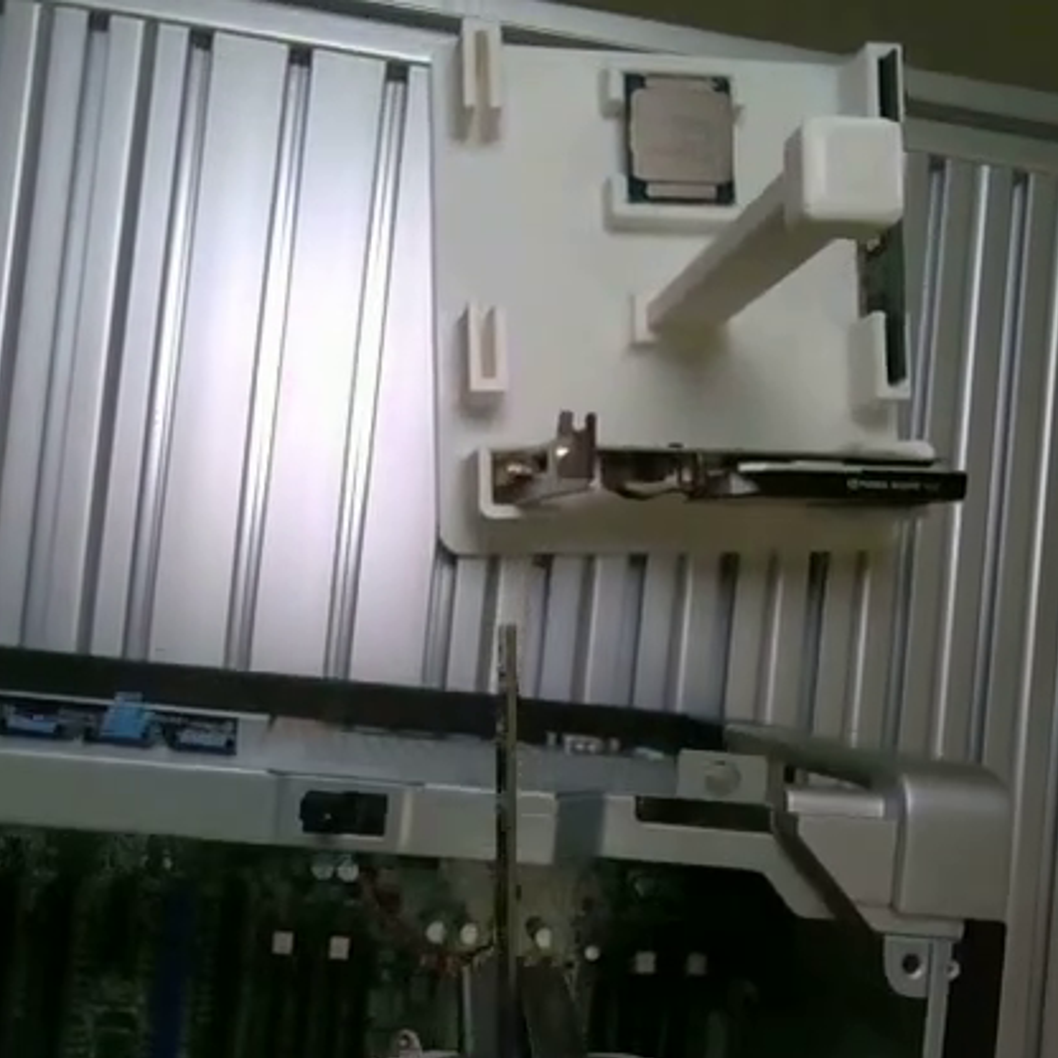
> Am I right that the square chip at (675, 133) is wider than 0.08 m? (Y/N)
N.
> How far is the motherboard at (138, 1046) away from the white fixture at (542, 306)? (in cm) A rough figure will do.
33 cm or so.
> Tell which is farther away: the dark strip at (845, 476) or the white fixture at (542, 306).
That would be the white fixture.
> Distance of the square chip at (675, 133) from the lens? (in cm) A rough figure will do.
Roughly 40 cm.
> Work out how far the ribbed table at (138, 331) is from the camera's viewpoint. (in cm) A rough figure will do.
Close to 39 cm.
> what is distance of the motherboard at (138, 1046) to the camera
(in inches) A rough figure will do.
Around 15 in.
